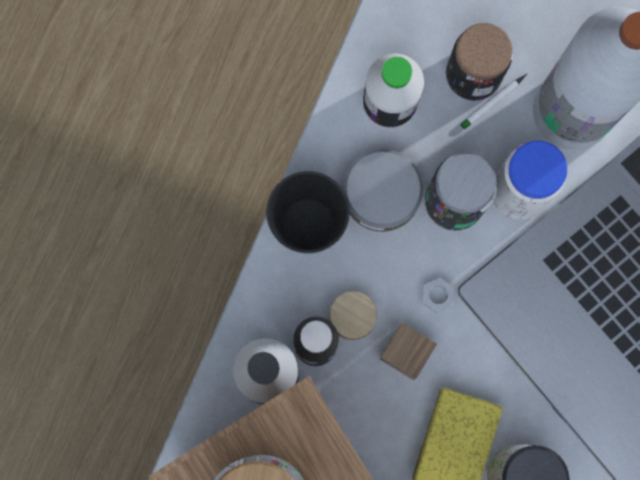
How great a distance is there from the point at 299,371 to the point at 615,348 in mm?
335

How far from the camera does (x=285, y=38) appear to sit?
2.251 m

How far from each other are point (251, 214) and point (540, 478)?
970 mm

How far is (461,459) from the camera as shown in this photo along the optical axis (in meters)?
1.422

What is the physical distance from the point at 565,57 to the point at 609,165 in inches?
8.29

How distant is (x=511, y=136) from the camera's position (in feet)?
4.946

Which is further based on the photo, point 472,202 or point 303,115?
point 303,115

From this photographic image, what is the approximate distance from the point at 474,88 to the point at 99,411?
0.971m

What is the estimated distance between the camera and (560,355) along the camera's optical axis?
1463 millimetres

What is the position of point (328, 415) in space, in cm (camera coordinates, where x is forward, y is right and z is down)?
(117.2, 0.7, 14.8)

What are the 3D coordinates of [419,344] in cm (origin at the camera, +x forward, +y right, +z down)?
(143.3, 10.3, 10.8)

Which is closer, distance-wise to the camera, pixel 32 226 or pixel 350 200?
pixel 350 200

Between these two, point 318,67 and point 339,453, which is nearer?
point 339,453

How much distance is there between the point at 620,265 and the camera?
4.841 ft

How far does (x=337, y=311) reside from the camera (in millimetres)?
1444

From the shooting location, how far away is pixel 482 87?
4.755ft

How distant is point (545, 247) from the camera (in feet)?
4.852
